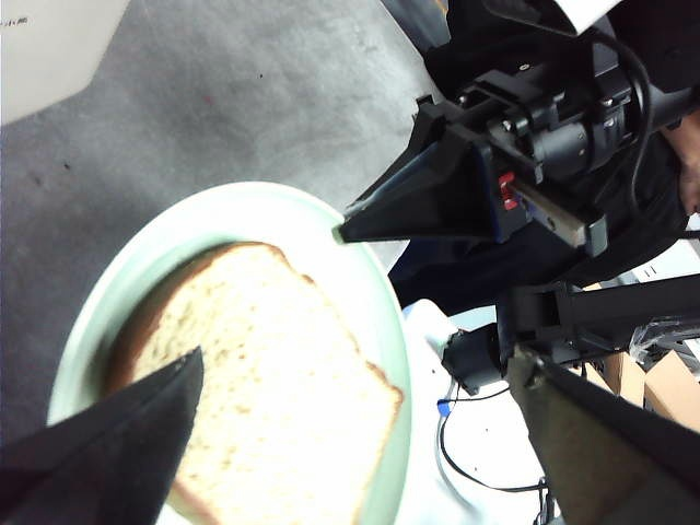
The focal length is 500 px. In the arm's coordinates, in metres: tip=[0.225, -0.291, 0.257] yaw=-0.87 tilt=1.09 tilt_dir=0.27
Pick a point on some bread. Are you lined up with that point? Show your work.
Bread: at (275, 383)
Going straight down, the gripper lands at: (216, 433)
Gap right in the picture ≈ 0.021 m
Gap up in the picture ≈ 0.023 m
Picture right, in the arm's axes = (cos(yaw), sin(yaw)) = (cos(-0.87), sin(-0.87)) = (0.645, -0.764)
Picture up, in the arm's axes = (-sin(yaw), cos(yaw)) = (0.764, 0.645)
Move = gap right × picture right + gap up × picture up = 0.021 × (0.645, -0.764) + 0.023 × (0.764, 0.645) = (0.031, -0.001) m
Goal = tip + move = (0.225, -0.291) + (0.031, -0.001) = (0.256, -0.292) m
Distance to move = √(0.031² + (-0.001)²) = 0.031 m
Lined up (within 0.02 m)? 0.031 ≥ 0.02, so no
